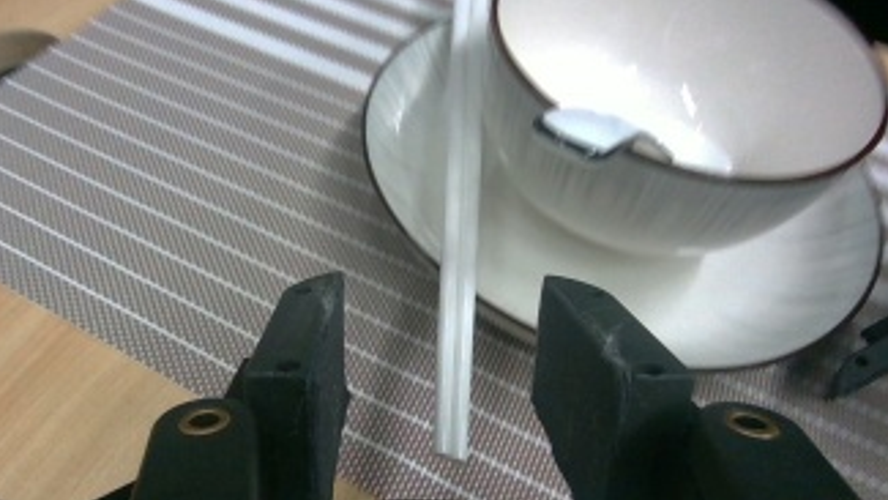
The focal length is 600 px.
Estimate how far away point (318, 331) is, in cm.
8.6
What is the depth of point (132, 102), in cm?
24.9
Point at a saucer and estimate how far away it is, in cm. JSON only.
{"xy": [739, 304], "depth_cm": 20.0}
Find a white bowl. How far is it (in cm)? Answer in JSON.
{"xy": [719, 64], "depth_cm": 20.7}
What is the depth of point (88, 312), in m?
0.195
